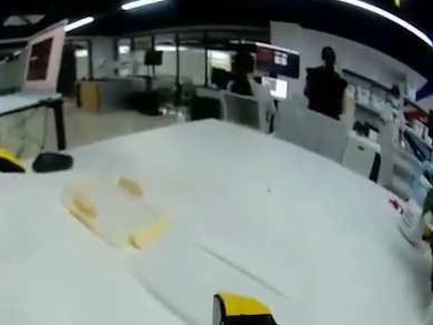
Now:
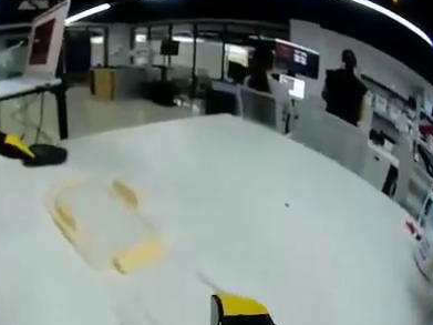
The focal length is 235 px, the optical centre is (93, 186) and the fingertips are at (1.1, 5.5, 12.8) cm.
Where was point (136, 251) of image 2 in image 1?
[146, 231]
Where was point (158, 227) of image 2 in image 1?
[164, 213]
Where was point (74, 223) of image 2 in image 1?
[94, 212]
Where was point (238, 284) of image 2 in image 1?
[237, 253]
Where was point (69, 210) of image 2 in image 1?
[88, 202]
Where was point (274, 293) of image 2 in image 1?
[270, 263]
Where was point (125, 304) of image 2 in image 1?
[144, 271]
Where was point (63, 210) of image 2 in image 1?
[82, 202]
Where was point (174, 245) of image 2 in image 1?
[178, 225]
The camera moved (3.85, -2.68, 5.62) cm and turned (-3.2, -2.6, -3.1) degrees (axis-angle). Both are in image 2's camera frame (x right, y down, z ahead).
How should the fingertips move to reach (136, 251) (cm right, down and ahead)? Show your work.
Same point in image 1: (146, 231)
Lens distortion: small
Corrected for the turn = (146, 231) rotated by (3.2, 2.6, 3.1) degrees = (155, 221)
Shift in y = 221 - 251 = -30 px
Pixels from centre = 221 - 186 = 35 px
Depth = (focal length * move down - pixels from centre * move ahead) / shift = (235 * (-2.68) - 35 * 5.62) / (-30) = (-629.8 - 196.7) / (-30) = -826.5 / (-30) = 27.6 cm
Right of the camera ~ 5.3 cm
Down from the camera ~ 7.9 cm
Offset = (right, down, depth) - fingertips = (5.3, 7.9, 27.6) - (1.1, 5.5, 12.8) = (4.2, 2.4, 14.8) cm
Between the fingers? no
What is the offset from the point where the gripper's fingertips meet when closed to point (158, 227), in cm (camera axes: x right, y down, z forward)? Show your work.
Same point in image 1: (164, 213)
Lens distortion: small
Corrected for the turn = (164, 213) rotated by (3.2, 2.6, 3.1) degrees = (174, 204)
Shift in y = 204 - 227 = -23 px
Pixels from centre = 204 - 186 = 18 px
Depth = (focal length * move down - pixels from centre * move ahead) / shift = (235 * (-2.68) - 18 * 5.62) / (-23) = (-629.8 - 101.16) / (-23) = -730.96 / (-23) = 31.8 cm
Right of the camera ~ 9.2 cm
Down from the camera ~ 5.9 cm
Offset = (right, down, depth) - fingertips = (9.2, 5.9, 31.8) - (1.1, 5.5, 12.8) = (8.1, 0.4, 19.0) cm
Between the fingers? no
